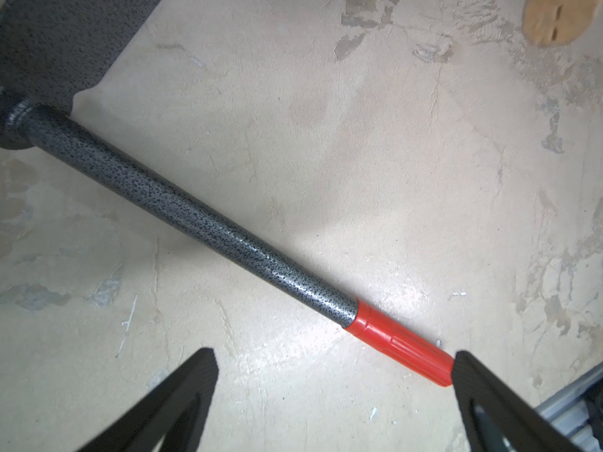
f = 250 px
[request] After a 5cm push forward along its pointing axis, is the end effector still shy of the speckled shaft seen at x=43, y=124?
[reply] yes
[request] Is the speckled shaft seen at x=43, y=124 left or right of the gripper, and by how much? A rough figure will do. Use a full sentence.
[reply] Seen from the wrist camera, the speckled shaft seen at x=43, y=124 is offset from the fingertips by 6in left.
